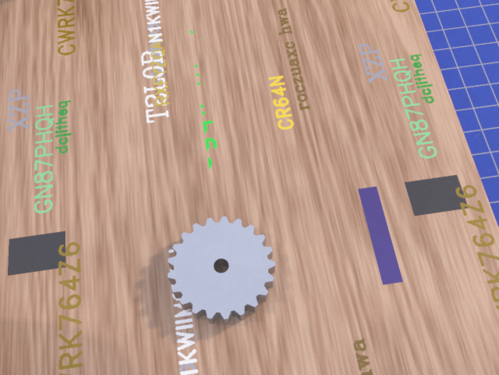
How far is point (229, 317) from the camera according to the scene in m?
0.284

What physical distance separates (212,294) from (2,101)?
0.176 metres

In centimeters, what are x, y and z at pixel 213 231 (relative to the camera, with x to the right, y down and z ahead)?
(-1.8, 2.2, 30.1)

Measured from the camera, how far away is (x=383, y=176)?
325mm

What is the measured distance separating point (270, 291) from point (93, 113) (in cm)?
14.7

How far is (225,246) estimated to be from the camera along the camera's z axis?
0.297 m

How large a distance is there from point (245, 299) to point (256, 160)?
0.271ft

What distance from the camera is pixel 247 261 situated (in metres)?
0.293

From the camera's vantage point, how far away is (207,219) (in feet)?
0.997

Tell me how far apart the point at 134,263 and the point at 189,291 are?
3.7 cm

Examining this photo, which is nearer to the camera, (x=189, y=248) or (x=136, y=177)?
(x=189, y=248)

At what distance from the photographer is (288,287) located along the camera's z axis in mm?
298

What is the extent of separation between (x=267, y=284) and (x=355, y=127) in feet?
0.353

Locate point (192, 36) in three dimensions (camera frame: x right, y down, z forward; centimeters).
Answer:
(-3.6, -9.4, 37.2)

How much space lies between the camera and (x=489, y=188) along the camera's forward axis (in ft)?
4.209

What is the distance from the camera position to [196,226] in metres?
0.302

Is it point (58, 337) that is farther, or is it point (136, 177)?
point (136, 177)

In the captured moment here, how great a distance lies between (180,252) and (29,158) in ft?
0.354

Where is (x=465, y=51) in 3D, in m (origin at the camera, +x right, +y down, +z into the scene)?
(0.524, -0.328, 1.452)

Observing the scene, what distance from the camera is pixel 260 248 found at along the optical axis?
0.296 meters
